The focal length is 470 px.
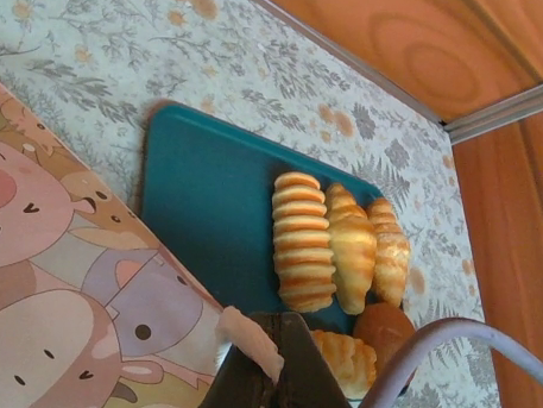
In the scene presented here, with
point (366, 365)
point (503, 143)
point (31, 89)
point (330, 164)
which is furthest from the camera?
point (503, 143)

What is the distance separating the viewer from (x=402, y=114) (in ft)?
2.68

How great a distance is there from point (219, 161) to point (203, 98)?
0.07 m

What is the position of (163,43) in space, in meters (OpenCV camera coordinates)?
(-0.113, -0.168, 0.472)

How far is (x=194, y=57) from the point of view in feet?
1.63

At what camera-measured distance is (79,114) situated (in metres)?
0.38

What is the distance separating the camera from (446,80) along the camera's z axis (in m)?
0.85

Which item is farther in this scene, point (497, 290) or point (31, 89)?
point (497, 290)

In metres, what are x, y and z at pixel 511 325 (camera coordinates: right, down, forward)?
(0.411, 0.207, 0.810)

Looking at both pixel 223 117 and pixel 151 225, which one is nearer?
pixel 151 225

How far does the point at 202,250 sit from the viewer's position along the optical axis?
0.43 m

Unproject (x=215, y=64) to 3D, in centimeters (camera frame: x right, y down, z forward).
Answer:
(-6.4, -15.8, 51.9)

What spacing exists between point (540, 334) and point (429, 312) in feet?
0.78

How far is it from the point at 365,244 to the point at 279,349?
1.531 feet

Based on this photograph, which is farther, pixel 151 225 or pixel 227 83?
pixel 227 83

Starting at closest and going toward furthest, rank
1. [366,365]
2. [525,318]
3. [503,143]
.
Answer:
[366,365] → [525,318] → [503,143]

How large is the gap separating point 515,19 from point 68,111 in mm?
679

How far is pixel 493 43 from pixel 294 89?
0.39 metres

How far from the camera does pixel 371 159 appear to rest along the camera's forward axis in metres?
0.70

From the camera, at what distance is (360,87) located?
0.74 metres

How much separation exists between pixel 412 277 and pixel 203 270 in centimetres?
37.4

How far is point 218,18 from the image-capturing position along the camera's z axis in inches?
21.44

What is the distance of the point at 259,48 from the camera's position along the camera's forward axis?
1.917 ft
